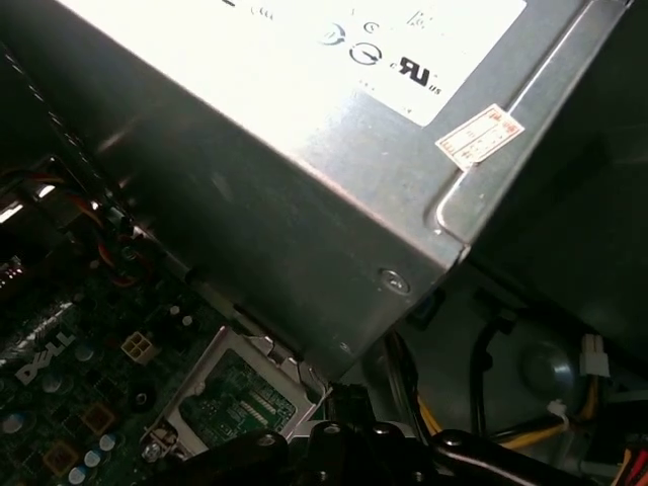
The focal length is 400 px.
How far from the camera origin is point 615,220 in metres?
0.143

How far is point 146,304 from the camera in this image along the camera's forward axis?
0.622ft

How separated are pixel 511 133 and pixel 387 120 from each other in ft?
0.069

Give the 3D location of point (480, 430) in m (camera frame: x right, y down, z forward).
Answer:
(0.073, 0.085, 0.185)

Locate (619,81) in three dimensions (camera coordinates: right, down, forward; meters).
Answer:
(0.083, -0.047, 0.112)

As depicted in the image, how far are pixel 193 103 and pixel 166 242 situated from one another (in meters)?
0.146

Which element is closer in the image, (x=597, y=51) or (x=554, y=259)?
(x=597, y=51)

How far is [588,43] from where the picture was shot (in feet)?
0.252

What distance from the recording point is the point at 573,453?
0.184 meters

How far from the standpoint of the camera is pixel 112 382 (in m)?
0.174

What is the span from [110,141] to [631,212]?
173mm

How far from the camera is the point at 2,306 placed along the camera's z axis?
0.183 m

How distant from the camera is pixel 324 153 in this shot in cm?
6.2

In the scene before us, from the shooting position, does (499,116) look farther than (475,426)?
No

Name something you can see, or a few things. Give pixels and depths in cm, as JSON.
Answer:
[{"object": "grey power-supply box", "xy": [305, 152], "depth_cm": 6.1}]

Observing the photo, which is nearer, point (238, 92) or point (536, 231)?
point (238, 92)

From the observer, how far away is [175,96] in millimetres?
69

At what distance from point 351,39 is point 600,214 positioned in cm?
12.4
